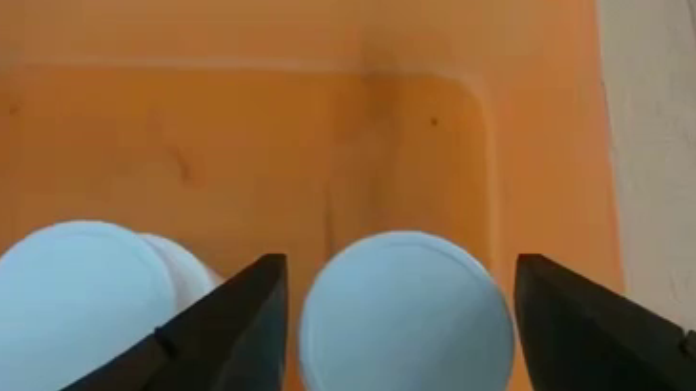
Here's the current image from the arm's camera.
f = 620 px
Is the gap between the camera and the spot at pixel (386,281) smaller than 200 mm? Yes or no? yes
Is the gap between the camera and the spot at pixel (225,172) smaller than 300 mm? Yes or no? yes
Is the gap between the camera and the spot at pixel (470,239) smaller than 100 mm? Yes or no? no
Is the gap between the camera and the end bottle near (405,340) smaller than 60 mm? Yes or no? no
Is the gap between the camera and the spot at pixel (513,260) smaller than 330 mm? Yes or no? yes
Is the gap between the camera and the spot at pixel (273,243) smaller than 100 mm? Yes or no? no
